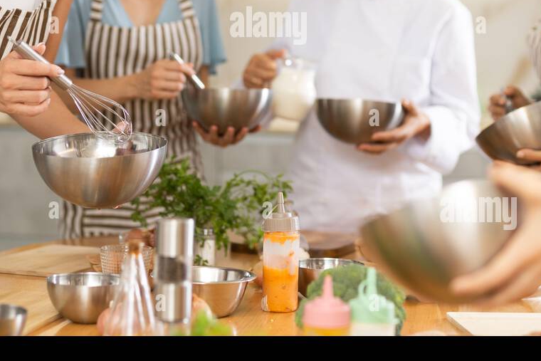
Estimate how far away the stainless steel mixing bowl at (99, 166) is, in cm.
131.2
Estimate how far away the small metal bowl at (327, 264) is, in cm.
148.3
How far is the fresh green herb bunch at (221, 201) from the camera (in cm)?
170.0
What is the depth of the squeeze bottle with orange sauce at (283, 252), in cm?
141.5
